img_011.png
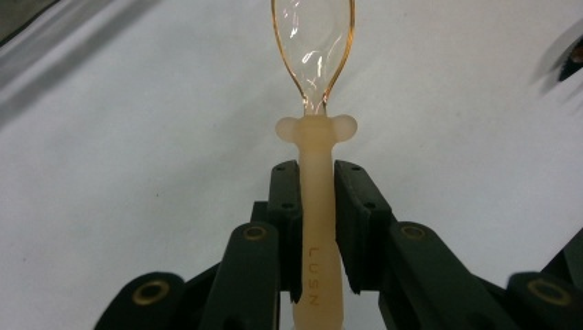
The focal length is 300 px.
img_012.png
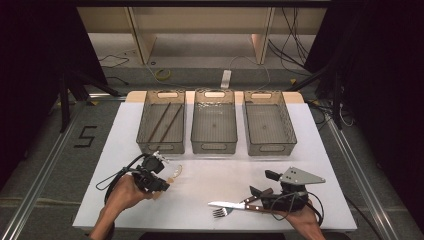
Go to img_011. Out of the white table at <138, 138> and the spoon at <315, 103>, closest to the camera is the spoon.
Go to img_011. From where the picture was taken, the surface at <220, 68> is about 136 millimetres away.
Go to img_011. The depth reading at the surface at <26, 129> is 125 millimetres.
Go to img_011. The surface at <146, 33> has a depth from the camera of 133 millimetres.
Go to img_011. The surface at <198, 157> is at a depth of 133 millimetres.
